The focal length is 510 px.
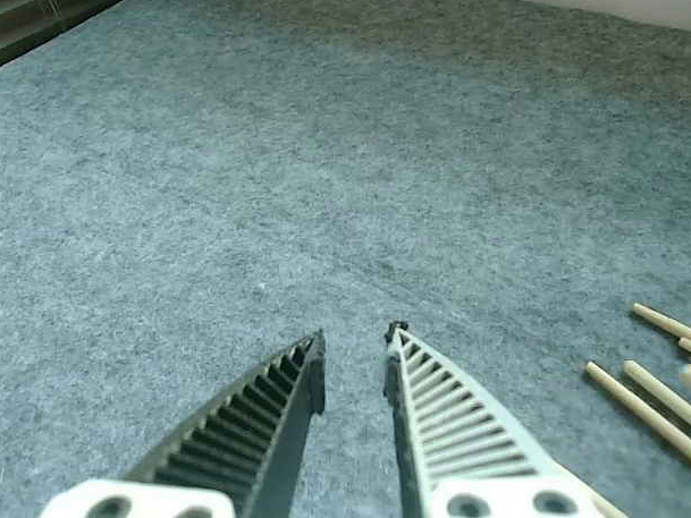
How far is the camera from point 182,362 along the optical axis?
0.721 ft

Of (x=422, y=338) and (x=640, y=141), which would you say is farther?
(x=640, y=141)

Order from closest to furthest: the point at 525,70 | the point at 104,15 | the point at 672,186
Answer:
the point at 672,186 → the point at 525,70 → the point at 104,15

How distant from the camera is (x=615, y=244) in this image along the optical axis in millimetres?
246

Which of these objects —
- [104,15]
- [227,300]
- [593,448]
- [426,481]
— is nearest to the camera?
[426,481]

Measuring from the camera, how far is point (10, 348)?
0.23 meters

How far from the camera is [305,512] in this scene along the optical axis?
0.584ft

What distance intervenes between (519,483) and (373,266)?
0.17 metres

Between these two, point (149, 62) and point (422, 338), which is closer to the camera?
point (422, 338)

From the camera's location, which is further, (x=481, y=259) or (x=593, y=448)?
(x=481, y=259)

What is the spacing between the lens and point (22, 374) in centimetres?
22.0

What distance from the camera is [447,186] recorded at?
0.28 m

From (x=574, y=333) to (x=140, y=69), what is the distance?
34.3cm

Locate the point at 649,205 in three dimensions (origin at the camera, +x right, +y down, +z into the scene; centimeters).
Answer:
(15.3, -2.7, 26.1)

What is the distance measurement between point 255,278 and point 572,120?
211 millimetres

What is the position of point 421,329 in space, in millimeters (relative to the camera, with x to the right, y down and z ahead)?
(33, 31, 222)

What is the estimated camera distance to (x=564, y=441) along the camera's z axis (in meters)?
0.19

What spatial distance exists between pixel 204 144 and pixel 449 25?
0.699ft

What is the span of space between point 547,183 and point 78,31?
0.39 metres

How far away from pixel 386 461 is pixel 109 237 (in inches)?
7.23

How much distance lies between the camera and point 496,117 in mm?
317

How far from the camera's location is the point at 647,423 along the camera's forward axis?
18.8cm

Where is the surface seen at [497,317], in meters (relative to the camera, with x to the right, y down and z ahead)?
(0.066, 0.026, 0.224)
